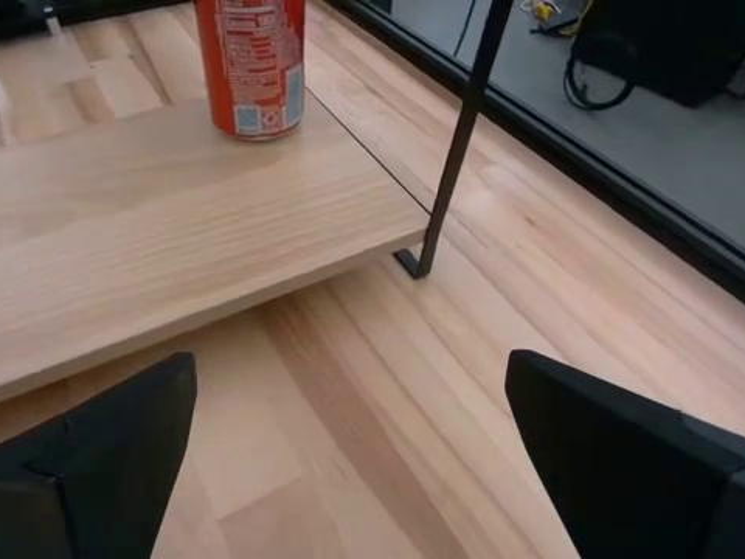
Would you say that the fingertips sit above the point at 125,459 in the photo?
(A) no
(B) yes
B
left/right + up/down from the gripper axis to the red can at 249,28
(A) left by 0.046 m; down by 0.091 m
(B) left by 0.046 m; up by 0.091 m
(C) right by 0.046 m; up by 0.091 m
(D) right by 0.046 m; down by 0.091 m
B
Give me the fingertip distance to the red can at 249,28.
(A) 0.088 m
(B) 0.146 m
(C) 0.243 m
C
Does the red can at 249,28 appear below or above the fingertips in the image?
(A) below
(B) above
B
